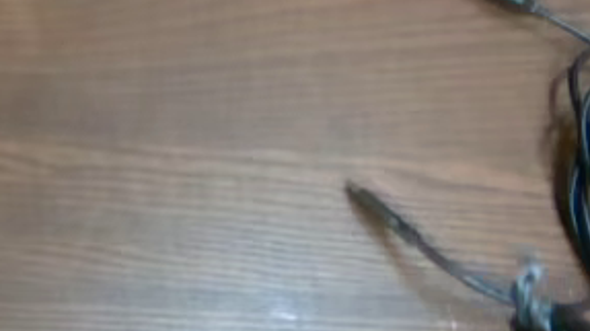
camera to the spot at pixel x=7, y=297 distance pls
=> Somewhere near 28.7 centimetres.
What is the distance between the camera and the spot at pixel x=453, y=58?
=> 40.7 centimetres or so.
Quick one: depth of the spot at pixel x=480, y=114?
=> Roughly 39.2 centimetres from the viewpoint.
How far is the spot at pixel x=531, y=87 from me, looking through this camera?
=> It's 41.1 centimetres away.
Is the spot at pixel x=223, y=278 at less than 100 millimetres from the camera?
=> nope
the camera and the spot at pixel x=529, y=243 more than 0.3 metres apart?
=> yep
